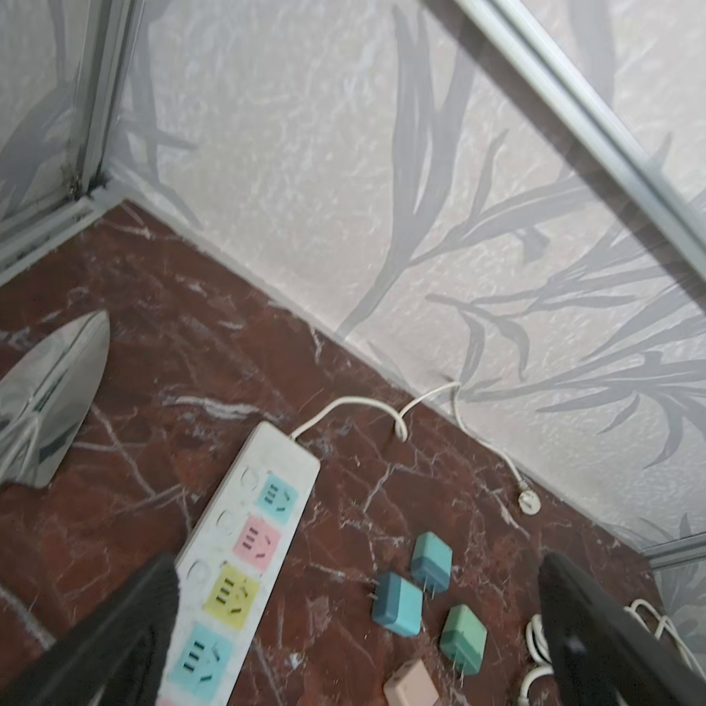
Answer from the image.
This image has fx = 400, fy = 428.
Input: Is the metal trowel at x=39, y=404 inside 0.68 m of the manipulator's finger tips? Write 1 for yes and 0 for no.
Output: 1
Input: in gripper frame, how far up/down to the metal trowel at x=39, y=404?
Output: 0.090 m down
